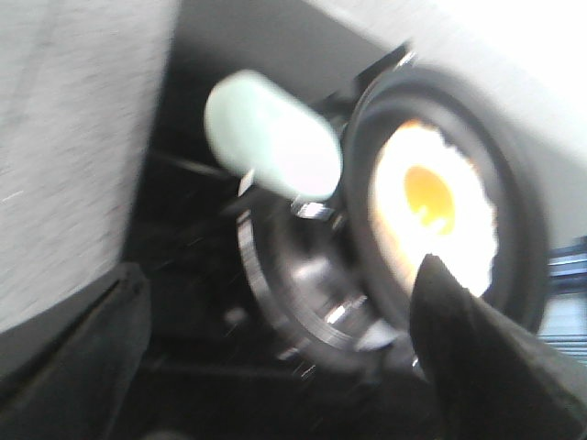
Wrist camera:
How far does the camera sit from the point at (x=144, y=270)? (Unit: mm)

229 mm.

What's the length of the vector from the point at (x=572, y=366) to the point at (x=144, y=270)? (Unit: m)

0.198 m.

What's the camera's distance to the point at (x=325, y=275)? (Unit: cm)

26.2 cm.

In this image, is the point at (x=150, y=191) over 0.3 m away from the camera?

No.

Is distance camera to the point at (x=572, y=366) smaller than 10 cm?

Yes.

